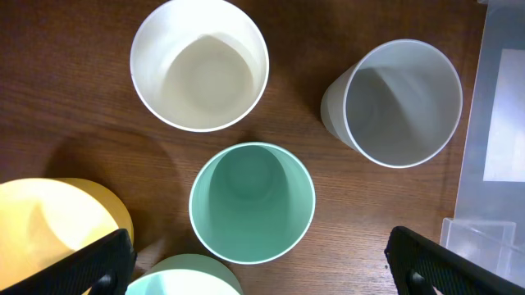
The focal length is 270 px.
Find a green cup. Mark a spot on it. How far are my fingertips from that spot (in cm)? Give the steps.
Where the fingertips would meet: pixel (260, 242), depth: about 9.5 cm
Green cup: pixel (252, 199), depth: about 24.6 cm
Forward = object depth - fingertip depth = 24.6 - 9.5 = 15.1 cm
Right of the fingertips: about -0.9 cm
Down from the fingertips: about 1.4 cm
Total distance = sqrt(forward^2 + right^2 + down^2) = sqrt(15.1^2 + (-0.9)^2 + 1.4^2) = 15.2 cm
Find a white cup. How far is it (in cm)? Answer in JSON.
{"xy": [392, 102], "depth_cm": 22.5}
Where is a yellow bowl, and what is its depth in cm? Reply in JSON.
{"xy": [61, 212], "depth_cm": 23.6}
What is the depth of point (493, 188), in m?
0.263
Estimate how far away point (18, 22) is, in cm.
21.8
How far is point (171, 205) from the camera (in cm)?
24.4
